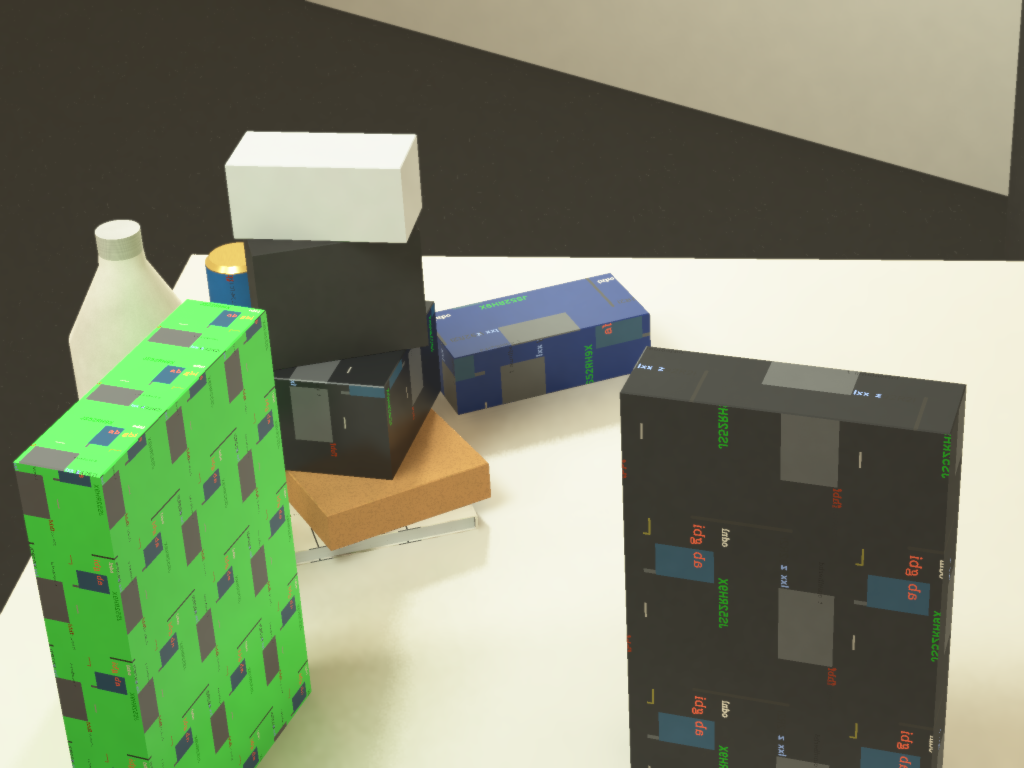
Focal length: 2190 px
Looking through the camera, point (566, 587) is about 1.6 meters away.
Going straight from the box seen at (539, 342) to point (834, 207) covers 2.2 meters.
A string stretched from point (566, 587) to point (154, 478) would measure 0.4 meters.
The camera is separated from the box seen at (539, 342) by 1.8 meters.
From point (426, 748) to point (195, 297) it is 0.7 meters.
Between point (834, 207) and point (426, 748), the one that lies farther from the camera is point (834, 207).
The depth of point (154, 478) is 1.3 meters.
Point (195, 297) appears at a camera distance of 2.1 meters.
